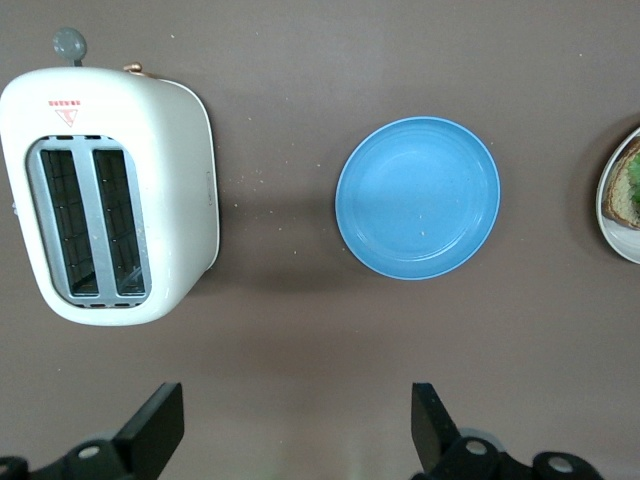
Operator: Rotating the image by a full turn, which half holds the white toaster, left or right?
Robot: left
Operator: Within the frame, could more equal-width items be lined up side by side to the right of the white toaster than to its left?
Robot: yes
